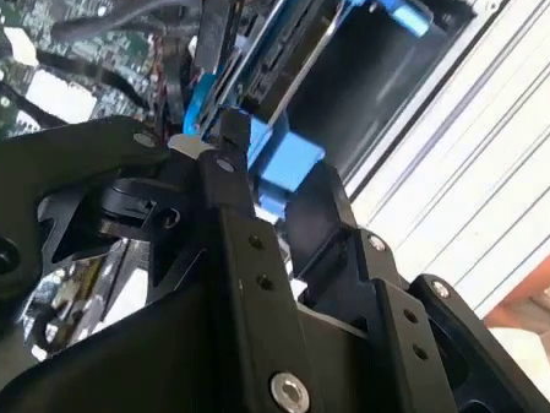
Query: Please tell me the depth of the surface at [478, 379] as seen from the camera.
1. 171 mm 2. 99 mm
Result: 2.
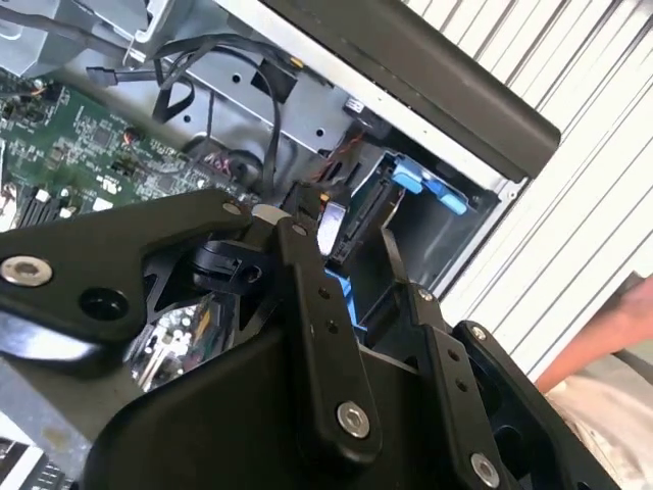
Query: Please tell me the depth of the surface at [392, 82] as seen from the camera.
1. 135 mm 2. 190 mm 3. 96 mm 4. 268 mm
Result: 2.
